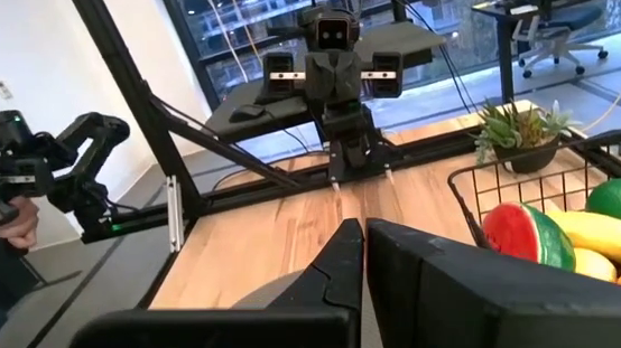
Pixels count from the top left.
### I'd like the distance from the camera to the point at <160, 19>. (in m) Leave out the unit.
3.38

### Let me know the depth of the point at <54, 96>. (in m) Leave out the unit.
2.89

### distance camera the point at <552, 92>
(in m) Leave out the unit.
2.71

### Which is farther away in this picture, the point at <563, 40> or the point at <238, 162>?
point at <563, 40>

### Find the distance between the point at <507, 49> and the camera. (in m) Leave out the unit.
2.45

